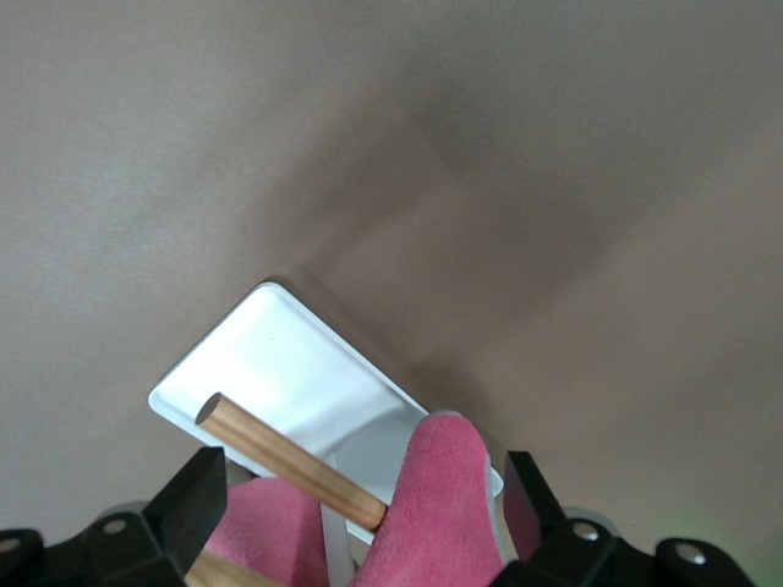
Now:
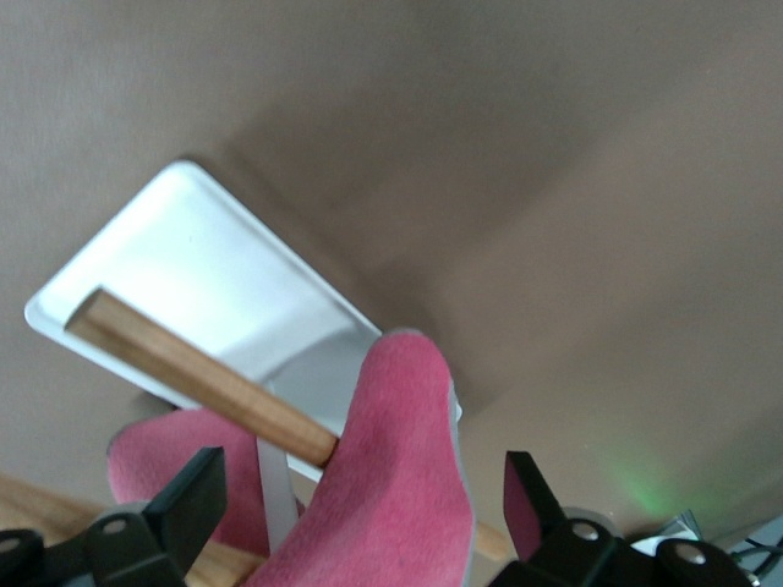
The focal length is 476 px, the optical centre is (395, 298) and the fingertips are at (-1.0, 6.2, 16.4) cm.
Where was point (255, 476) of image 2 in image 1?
[319, 537]
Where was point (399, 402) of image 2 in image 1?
[438, 477]
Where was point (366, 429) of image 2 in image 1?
[410, 500]
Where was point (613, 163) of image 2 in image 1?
[625, 262]
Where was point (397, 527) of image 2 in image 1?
[436, 586]
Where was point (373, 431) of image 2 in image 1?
[416, 501]
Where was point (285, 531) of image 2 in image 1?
[344, 585]
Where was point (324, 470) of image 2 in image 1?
[376, 534]
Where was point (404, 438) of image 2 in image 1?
[443, 508]
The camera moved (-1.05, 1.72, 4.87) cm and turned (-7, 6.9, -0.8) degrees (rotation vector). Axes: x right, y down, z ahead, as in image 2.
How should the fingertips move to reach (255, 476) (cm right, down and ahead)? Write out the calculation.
Same point in image 1: (319, 537)
Lens distortion: small
With the camera's turn undone = (319, 537) rotated by (7, -6.9, 0.8) degrees = (261, 472)
Parallax in x = 261 − 255 = 6 px, too small to triangulate
Estimated depth ≈ 21.2 cm
Right of the camera = (x − centre x) × depth ÷ focal length = (255 − 395) × 21.2 ÷ 476 = -6.2 cm
Down from the camera = (y − centre y) × depth ÷ focal length = (476 − 298) × 21.2 ÷ 476 = 7.9 cm
From the fingertips = (right, down, depth) − fingertips = (-6.2, 7.9, 21.2) − (-1.0, 6.2, 16.4) = (-5.2, 1.7, 4.8) cm
Between the fingers? no
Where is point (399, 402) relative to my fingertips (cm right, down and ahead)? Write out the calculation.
Same point in image 1: (438, 477)
Lens distortion: small
With the camera's turn undone = (438, 477) rotated by (7, -6.9, 0.8) degrees = (378, 413)
Parallax in x = 378 − 399 = -21 px
Pixels from centre = 378 − 395 = -17 px
Depth = (focal length × move right − pixels from centre × move ahead) ÷ parallax = (476 × (-1.05) − (-17) × 4.87) ÷ (-21) = (-499.8 − (-82.79)) ÷ (-21) = -417.01 ÷ (-21) = 19.9 cm
Right of the camera = (x − centre x) × depth ÷ focal length = (399 − 395) × 19.9 ÷ 476 = 0.2 cm
Down from the camera = (y − centre y) × depth ÷ focal length = (402 − 298) × 19.9 ÷ 476 = 4.3 cm
From the fingertips = (right, down, depth) − fingertips = (0.2, 4.3, 19.9) − (-1.0, 6.2, 16.4) = (1.2, -1.9, 3.5) cm
Between the fingers? no
